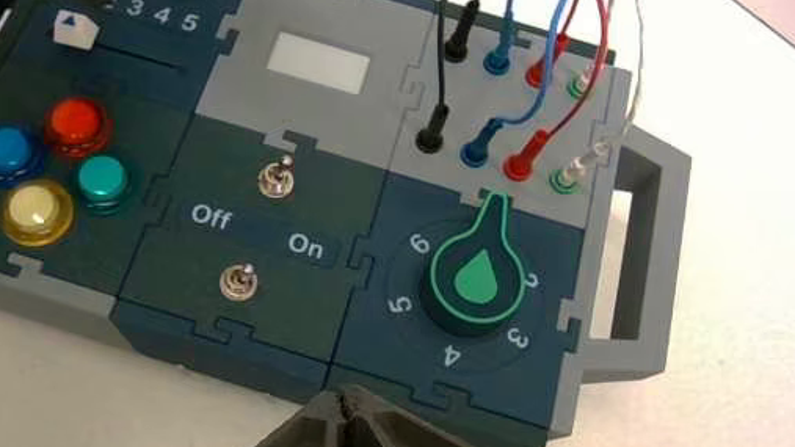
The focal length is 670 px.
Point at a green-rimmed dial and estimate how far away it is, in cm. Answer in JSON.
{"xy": [471, 290], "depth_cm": 28.4}
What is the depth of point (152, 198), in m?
0.312
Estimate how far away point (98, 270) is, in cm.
30.0
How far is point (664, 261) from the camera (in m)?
0.315
